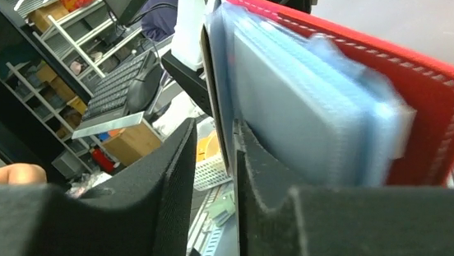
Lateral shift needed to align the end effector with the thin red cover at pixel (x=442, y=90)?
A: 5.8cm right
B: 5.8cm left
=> A
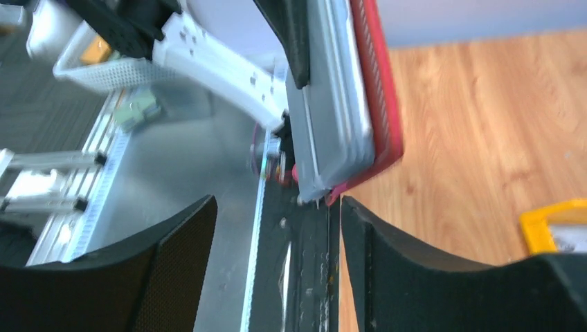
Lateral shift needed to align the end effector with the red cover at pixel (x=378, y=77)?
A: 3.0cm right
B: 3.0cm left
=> A
